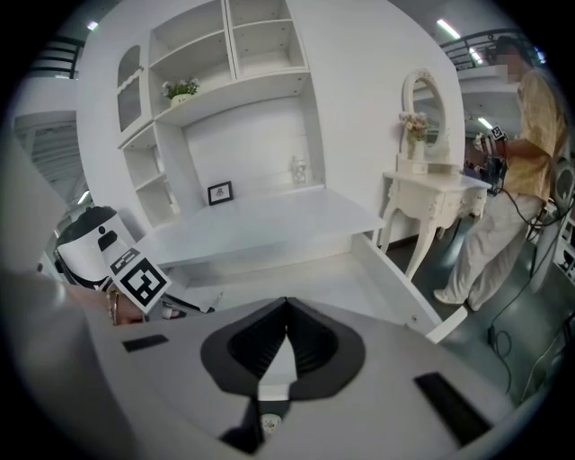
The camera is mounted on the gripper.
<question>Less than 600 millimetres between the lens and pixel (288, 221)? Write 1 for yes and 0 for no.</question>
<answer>1</answer>
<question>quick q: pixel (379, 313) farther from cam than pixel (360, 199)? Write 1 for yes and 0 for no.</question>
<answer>0</answer>
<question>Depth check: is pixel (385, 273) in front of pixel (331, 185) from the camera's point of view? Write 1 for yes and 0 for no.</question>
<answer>1</answer>
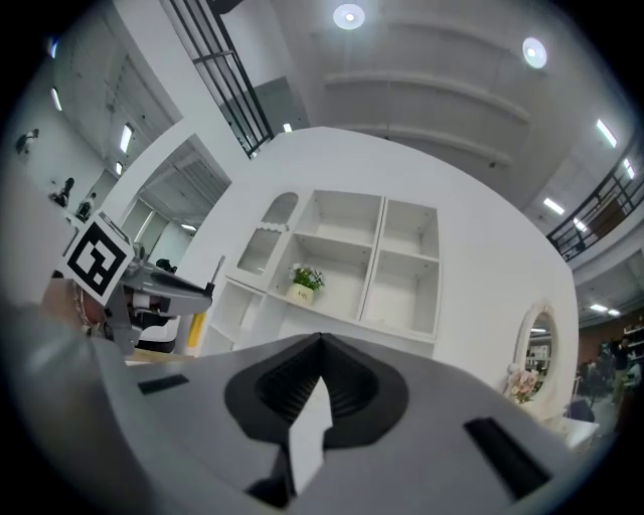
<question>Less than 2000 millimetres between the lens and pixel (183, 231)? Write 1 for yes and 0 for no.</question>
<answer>0</answer>
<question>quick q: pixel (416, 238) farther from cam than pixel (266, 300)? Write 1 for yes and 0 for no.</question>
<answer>1</answer>
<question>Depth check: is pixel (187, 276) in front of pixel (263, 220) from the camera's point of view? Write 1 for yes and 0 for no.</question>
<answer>0</answer>
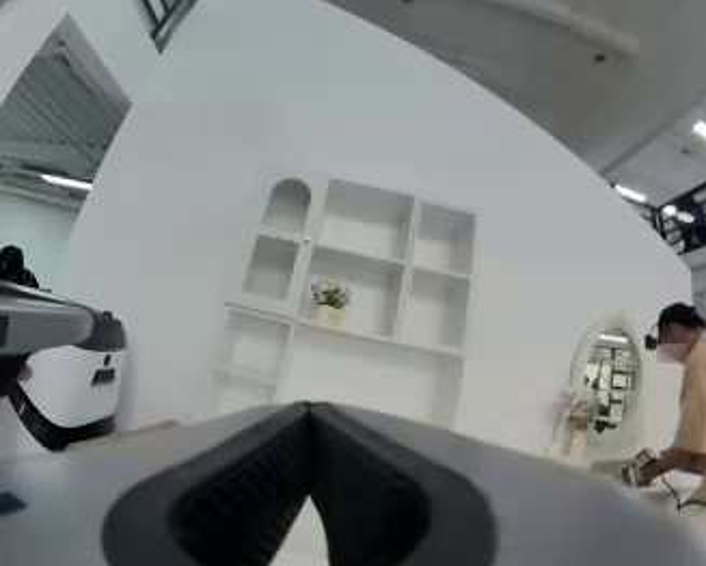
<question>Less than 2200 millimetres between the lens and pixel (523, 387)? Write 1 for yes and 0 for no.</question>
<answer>1</answer>
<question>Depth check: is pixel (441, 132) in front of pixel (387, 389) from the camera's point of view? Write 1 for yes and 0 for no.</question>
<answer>0</answer>
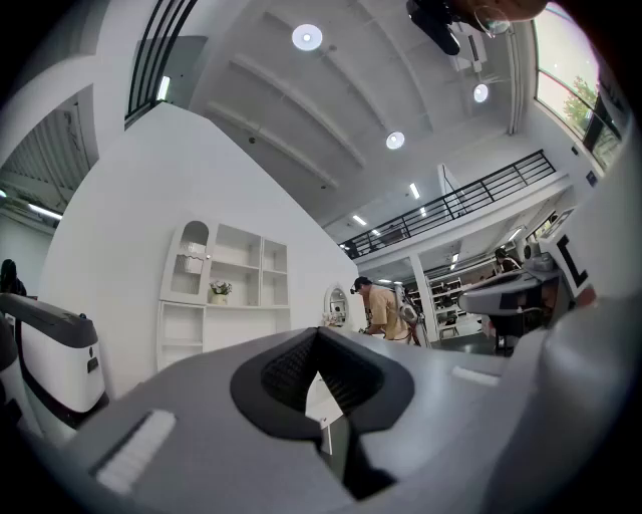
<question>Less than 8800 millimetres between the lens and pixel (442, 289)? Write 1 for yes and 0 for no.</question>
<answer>1</answer>
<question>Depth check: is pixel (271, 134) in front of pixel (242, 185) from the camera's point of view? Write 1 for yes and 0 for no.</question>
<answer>0</answer>
